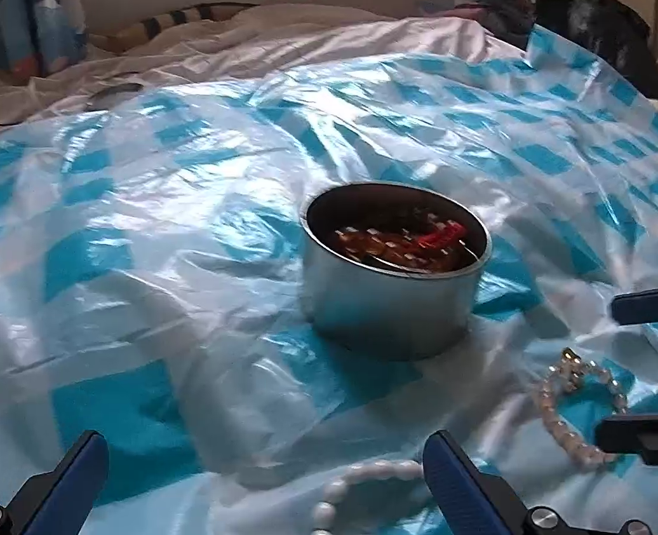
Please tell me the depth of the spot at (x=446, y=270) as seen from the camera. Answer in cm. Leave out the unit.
18.9
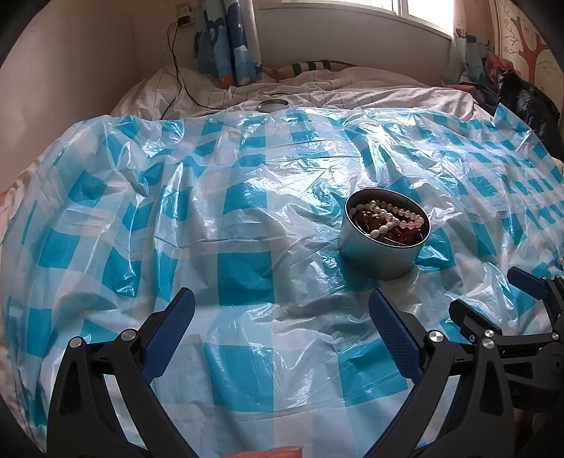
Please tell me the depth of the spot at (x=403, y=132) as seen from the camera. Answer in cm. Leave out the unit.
40.9
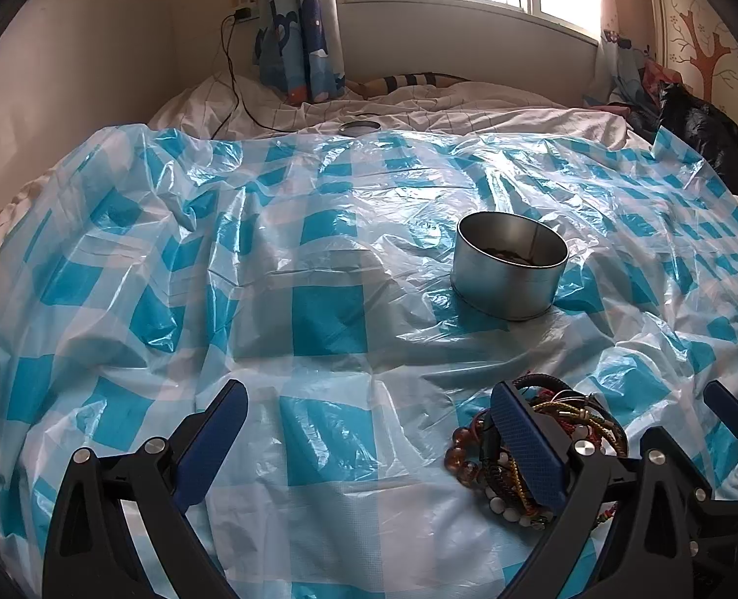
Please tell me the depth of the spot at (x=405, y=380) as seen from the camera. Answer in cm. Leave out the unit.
19.3
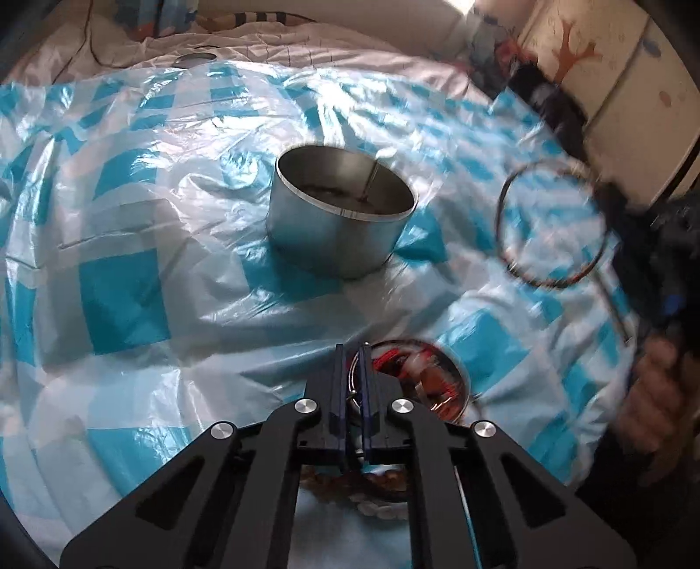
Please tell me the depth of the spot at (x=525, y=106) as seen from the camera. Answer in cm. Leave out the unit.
57.7
